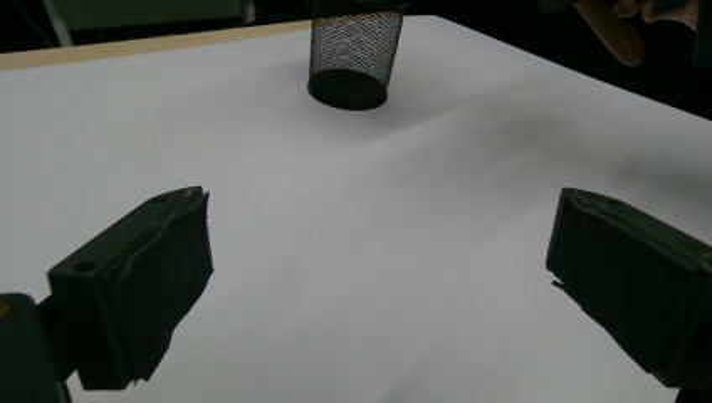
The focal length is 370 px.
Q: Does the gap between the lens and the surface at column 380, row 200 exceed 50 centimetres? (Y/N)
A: N
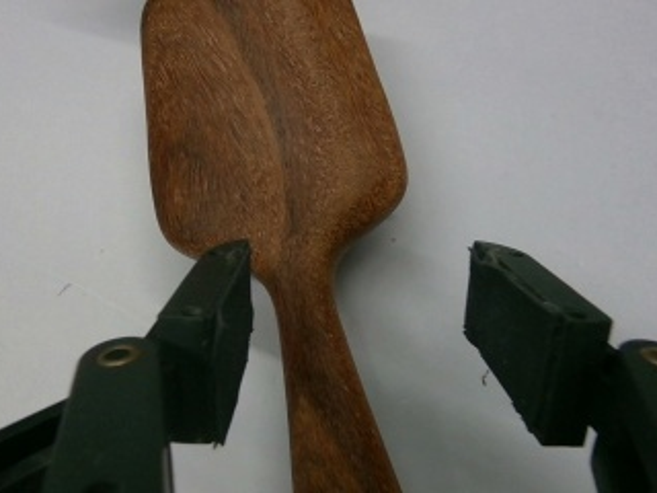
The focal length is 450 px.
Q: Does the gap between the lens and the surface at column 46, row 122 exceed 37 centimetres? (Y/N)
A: N
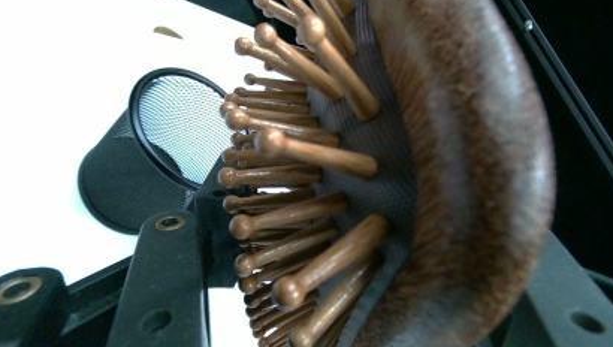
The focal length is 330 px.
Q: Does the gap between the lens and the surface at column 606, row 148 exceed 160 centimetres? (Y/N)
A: N
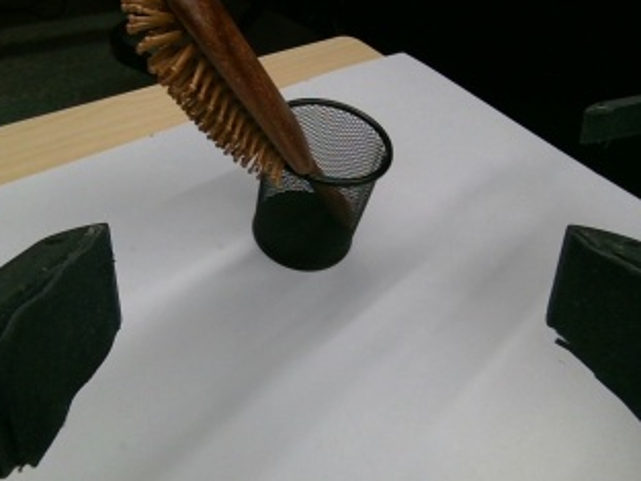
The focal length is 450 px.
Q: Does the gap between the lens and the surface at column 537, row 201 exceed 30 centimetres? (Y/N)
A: Y
